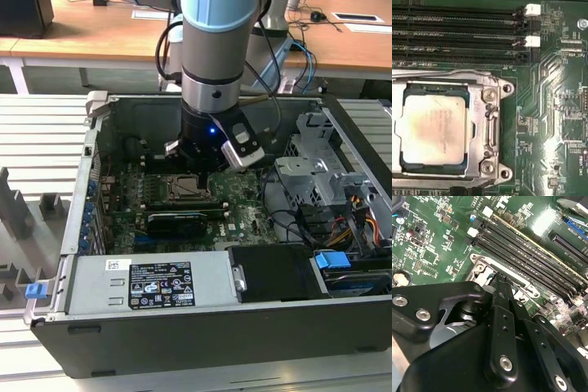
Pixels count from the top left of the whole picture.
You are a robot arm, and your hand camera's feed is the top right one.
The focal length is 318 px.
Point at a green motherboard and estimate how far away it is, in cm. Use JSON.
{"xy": [576, 124], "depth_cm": 21.1}
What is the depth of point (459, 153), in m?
0.198
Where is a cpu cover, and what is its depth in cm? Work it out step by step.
Position in the image: (492, 124)
Opposite edges: (431, 187), (434, 71)
Size in pixels = √((434 − 431)² + (187 − 71)²) = 116 px
True size ≈ 7.4 cm
Distance from the camera = focal length × true size ÷ size in pixels = 318 × 7.4 ÷ 116 = 20.3 cm
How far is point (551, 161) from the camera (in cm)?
20.8
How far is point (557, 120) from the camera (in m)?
0.211
